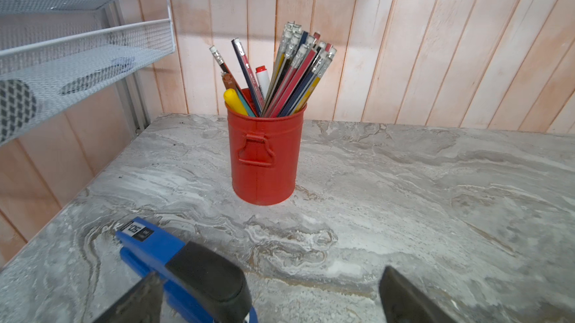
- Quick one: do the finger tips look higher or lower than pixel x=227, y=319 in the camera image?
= higher
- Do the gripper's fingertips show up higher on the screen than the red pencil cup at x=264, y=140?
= no
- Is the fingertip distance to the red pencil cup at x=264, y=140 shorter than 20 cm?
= yes
